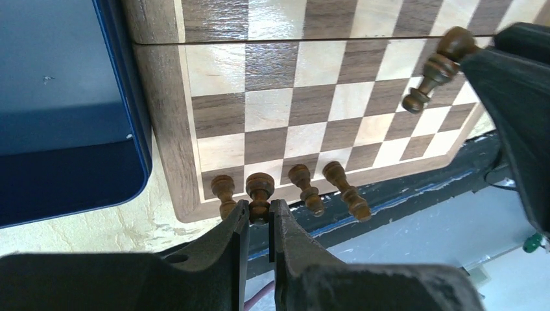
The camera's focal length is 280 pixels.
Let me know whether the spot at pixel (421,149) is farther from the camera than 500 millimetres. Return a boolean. false
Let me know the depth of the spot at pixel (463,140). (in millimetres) Looks like 285 millimetres.
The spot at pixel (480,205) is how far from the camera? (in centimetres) Its depth is about 47.3 centimetres.
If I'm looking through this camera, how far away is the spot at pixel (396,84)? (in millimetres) About 201 millimetres.
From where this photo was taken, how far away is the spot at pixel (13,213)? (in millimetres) The spot at pixel (13,213) sits about 132 millimetres away.
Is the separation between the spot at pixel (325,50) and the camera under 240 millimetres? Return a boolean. true
